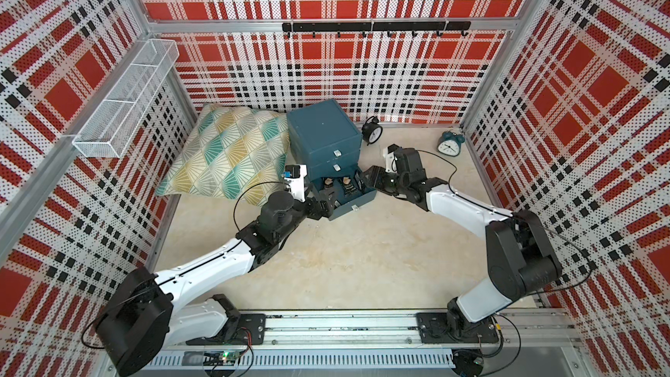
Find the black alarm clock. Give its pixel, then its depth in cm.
(371, 130), 112.3 cm
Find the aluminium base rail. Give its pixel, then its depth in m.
(520, 339), 0.679 m
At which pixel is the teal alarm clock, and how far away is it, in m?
(450, 143), 1.092 m
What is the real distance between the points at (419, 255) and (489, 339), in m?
0.259
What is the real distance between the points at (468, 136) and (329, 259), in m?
0.844
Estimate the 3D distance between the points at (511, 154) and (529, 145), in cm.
9.1
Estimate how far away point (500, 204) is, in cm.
104.8
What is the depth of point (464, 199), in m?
0.579
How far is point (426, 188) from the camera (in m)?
0.658
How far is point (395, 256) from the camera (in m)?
0.877
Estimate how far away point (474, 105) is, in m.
1.168
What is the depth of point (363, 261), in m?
0.870
